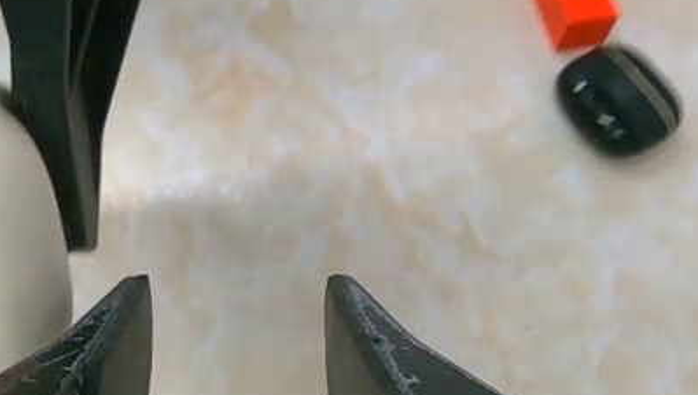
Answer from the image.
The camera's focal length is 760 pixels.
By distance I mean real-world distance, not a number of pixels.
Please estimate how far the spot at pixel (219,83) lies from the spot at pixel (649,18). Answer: About 22.0 cm
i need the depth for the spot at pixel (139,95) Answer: About 36.8 cm
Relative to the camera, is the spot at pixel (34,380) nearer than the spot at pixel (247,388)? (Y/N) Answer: Y
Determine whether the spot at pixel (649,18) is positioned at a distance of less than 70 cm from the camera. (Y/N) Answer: Y
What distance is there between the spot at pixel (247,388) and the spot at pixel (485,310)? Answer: About 10.7 cm
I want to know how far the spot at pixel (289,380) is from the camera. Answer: About 31.6 cm
